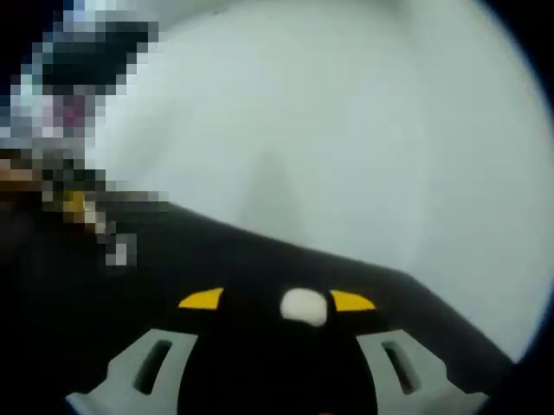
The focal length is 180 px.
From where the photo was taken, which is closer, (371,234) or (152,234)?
(152,234)

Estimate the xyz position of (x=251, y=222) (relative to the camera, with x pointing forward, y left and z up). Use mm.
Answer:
(625, 89, -47)

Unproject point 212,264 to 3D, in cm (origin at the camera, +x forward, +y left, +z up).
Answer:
(25.8, 9.8, -8.4)

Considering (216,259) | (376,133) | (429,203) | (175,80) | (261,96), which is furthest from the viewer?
(175,80)

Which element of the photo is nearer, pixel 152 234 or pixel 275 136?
pixel 152 234

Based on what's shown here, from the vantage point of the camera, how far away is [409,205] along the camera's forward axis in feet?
1.593

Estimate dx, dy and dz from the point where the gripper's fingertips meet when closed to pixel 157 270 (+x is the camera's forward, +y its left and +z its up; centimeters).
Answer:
(5.1, 15.7, -1.9)

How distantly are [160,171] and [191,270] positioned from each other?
731 mm

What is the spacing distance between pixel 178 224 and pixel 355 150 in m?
0.563

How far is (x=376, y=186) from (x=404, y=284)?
0.311m

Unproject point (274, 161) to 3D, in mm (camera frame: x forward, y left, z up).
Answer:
(598, 8, 160)

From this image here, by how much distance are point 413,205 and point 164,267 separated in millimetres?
663

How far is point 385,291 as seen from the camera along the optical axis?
288 millimetres

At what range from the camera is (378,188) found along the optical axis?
514 mm

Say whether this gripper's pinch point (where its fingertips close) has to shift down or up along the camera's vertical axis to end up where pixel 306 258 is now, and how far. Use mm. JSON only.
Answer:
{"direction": "down", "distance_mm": 67}

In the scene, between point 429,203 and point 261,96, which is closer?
point 429,203

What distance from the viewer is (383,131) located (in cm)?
49.9

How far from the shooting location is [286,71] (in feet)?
1.896

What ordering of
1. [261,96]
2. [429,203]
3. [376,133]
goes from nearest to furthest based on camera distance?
[429,203], [376,133], [261,96]

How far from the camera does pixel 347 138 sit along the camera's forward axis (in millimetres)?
533

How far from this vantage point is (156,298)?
12.5 cm

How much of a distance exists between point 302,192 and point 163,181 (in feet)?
2.085

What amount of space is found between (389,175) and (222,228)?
54.6 centimetres

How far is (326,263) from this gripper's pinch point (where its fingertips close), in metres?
0.335

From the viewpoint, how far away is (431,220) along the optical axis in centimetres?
40.9

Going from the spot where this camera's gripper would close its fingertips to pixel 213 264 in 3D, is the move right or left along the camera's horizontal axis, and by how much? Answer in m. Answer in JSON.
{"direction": "left", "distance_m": 0.109}

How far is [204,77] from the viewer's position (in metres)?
0.672
